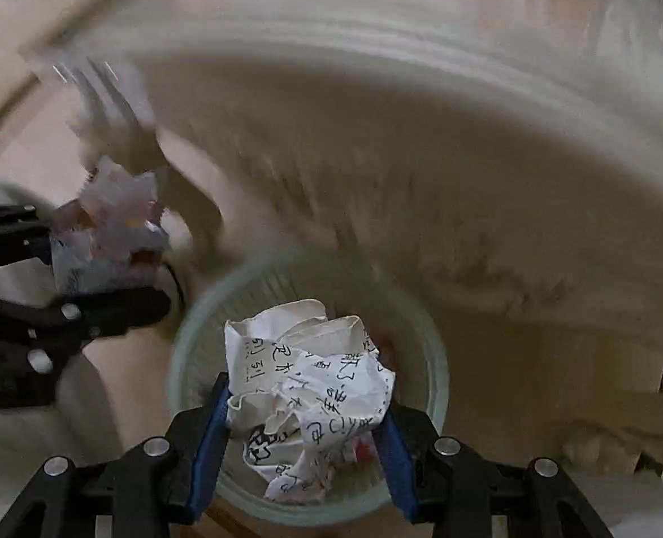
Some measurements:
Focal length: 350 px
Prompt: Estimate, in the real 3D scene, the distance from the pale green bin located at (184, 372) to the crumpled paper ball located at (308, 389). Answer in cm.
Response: 26.2 cm

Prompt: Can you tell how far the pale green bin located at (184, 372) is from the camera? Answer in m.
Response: 0.306 m

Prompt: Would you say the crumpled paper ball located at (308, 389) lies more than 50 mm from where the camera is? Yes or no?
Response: yes

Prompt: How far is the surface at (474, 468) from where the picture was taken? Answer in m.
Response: 0.065 m

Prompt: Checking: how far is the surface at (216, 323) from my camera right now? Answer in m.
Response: 0.348 m

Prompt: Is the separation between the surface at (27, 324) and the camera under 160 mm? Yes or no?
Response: yes

